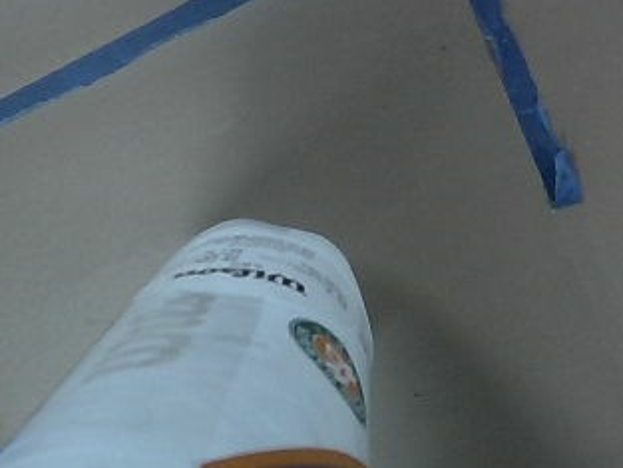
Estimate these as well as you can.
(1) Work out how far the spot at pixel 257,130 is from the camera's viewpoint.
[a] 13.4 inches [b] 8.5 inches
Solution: [a]
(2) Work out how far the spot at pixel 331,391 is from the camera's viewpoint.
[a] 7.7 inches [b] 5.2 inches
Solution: [a]
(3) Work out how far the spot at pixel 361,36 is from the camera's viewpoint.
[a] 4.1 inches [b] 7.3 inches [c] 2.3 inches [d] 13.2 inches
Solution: [d]
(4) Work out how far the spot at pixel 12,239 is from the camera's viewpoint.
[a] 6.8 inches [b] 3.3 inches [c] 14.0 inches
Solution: [c]
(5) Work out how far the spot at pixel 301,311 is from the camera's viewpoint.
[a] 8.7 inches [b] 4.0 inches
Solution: [a]
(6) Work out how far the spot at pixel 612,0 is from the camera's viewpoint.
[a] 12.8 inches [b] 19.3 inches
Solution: [a]
